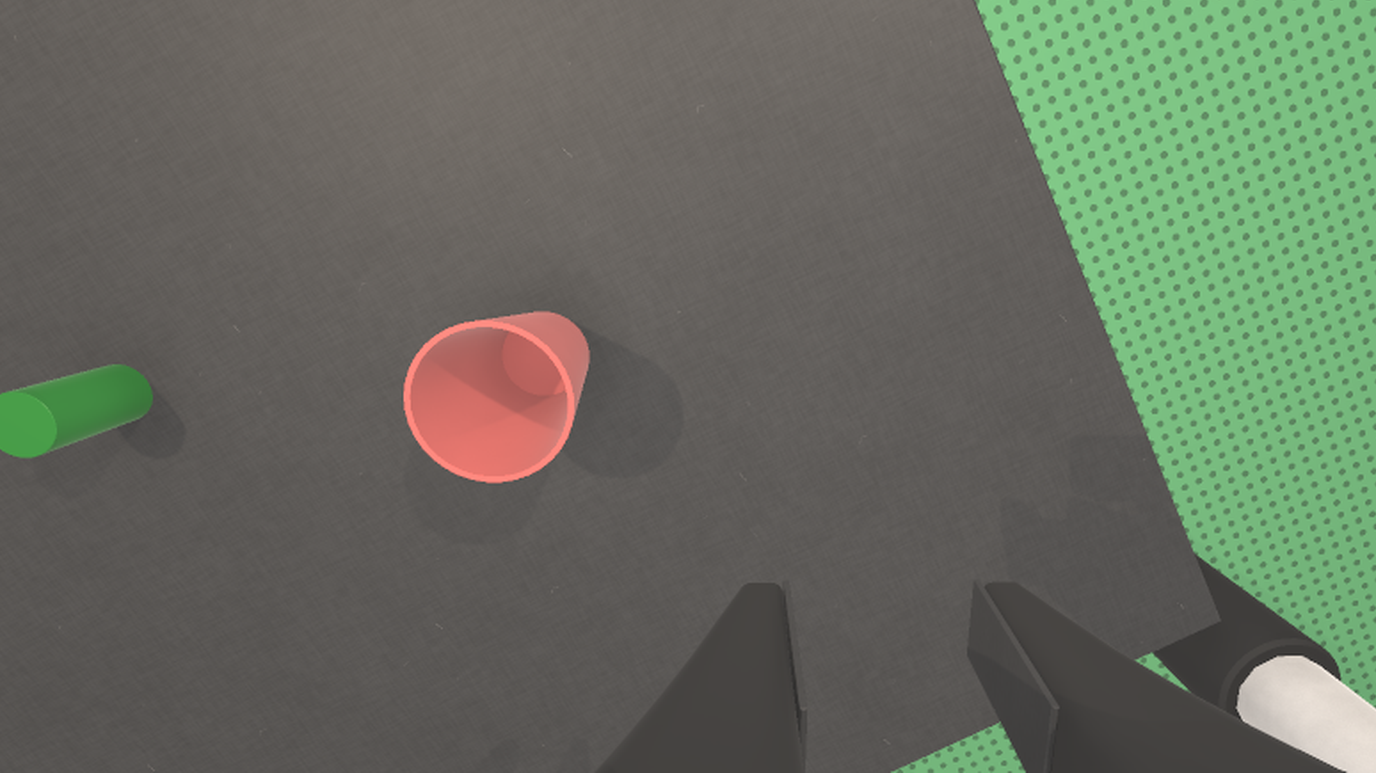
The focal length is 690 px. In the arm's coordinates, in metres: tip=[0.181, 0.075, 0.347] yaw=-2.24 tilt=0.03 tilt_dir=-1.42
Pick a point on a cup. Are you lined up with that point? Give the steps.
Cup: at (496, 393)
Going straight down, the gripper lands at: (757, 308)
Offset right in the image ≈ -0.159 m
Offset up in the image ≈ -0.048 m
Image right, in the arm's axes = (cos(yaw), sin(yaw)) = (cos(-2.24), sin(-2.24)) = (-0.620, -0.784)
Image up, in the arm's axes = (-sin(yaw), cos(yaw)) = (0.784, -0.620)
Move = offset right * image right + offset up * image up = -0.159 * (-0.620, -0.784) + (-0.048) * (0.784, -0.620) = (0.061, 0.154) m
Goal = tip + move = (0.181, 0.075) + (0.061, 0.154) = (0.242, 0.229) m
Distance to move = sqrt(0.061^2 + 0.154^2) = 0.166 m
Lined up (within 0.02 m)? 0.166 >= 0.02, so no
